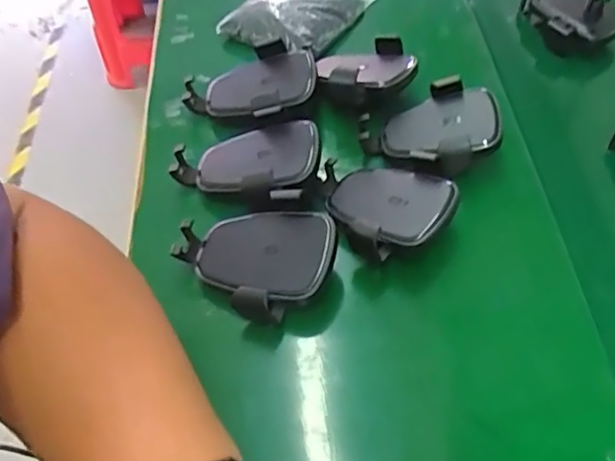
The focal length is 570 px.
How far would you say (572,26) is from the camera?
1.902 ft

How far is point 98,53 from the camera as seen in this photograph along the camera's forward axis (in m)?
1.68

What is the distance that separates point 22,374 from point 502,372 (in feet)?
0.91

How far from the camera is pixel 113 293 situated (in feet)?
0.98

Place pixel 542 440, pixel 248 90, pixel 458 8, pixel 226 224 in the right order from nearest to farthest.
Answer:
pixel 542 440
pixel 226 224
pixel 248 90
pixel 458 8

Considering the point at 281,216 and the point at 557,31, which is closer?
the point at 281,216

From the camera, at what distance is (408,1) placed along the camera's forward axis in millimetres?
650

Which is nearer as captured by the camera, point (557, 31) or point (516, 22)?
point (557, 31)

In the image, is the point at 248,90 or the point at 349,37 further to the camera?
the point at 349,37

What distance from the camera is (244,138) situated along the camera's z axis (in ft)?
1.63

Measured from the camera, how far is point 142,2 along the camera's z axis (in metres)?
1.87

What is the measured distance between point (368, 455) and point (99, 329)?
176 mm

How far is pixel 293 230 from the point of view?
0.41 metres

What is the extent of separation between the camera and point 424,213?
417 millimetres

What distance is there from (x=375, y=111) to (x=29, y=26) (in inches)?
62.20

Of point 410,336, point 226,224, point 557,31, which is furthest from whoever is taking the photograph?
point 557,31

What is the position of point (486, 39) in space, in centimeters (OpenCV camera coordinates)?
(20.1, -21.2, 62.6)

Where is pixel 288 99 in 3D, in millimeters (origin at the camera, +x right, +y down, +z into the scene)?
(-14, -111, 503)

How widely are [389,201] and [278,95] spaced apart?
0.14 m

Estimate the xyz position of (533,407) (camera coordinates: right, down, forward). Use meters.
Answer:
(0.149, 0.117, 0.349)

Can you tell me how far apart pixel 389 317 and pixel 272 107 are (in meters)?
0.20

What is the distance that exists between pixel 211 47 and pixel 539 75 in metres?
0.35

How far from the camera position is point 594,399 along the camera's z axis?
0.35 m
